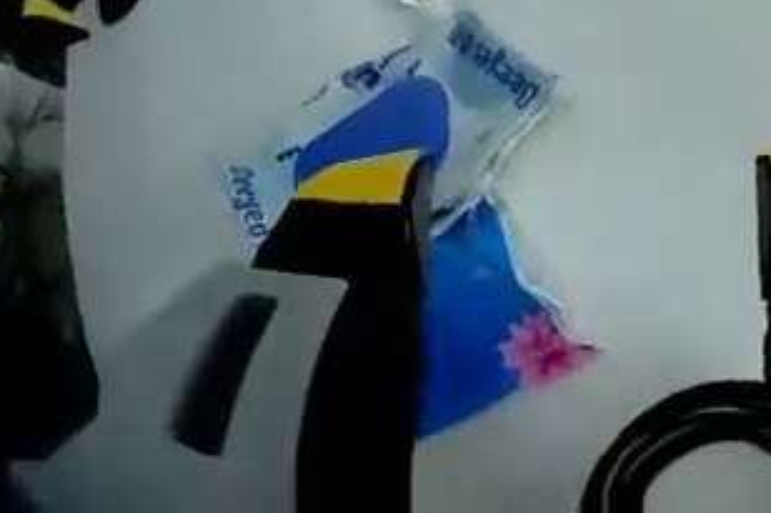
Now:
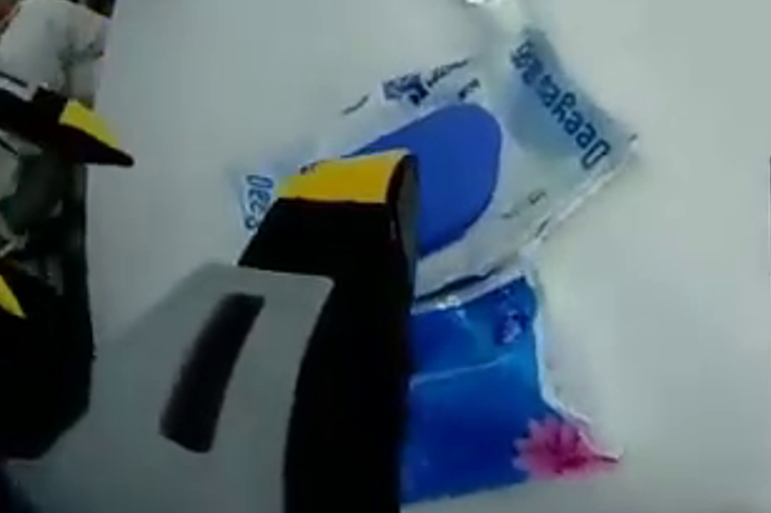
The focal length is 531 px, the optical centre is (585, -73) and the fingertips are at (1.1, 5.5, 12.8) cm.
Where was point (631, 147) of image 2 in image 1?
[557, 86]
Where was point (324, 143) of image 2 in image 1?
[294, 130]
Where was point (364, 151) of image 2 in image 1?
[331, 135]
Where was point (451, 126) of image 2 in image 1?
[404, 98]
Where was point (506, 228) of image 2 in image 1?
[463, 166]
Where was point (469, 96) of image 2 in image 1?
[415, 71]
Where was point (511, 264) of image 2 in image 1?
[472, 194]
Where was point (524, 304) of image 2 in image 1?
[489, 222]
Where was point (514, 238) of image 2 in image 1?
[470, 173]
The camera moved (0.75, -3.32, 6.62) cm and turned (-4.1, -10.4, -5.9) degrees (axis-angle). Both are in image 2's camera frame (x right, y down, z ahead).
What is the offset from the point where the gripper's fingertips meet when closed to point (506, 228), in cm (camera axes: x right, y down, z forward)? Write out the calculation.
In image 1: (463, 166)
Lens distortion: too large to triangulate
Estimated depth ≈ 21.6 cm
Right of the camera ≈ -3.7 cm
Down from the camera ≈ 14.0 cm
From the fingertips = (right, down, depth) - fingertips = (-3.7, 14.0, 21.6) - (1.1, 5.5, 12.8) = (-4.8, 8.5, 8.8) cm
Between the fingers? no
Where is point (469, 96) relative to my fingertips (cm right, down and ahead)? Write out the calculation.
In image 1: (415, 71)
Lens distortion: small
With the camera's turn undone = (415, 71) rotated by (4.1, 10.4, 5.9) degrees = (507, 14)
Parallax in y = 14 - 96 = -82 px
Pixels from centre = 14 - (-73) = 87 px
Depth = (focal length × move down - pixels from centre × move ahead) / parallax = (531 × (-3.32) - 87 × 6.62) / (-82) = (-1762.92 - 575.94) / (-82) = -2338.86 / (-82) = 28.5 cm
Right of the camera ≈ -6.6 cm
Down from the camera ≈ 9.6 cm
From the fingertips = (right, down, depth) - fingertips = (-6.6, 9.6, 28.5) - (1.1, 5.5, 12.8) = (-7.7, 4.1, 15.7) cm
Between the fingers? no
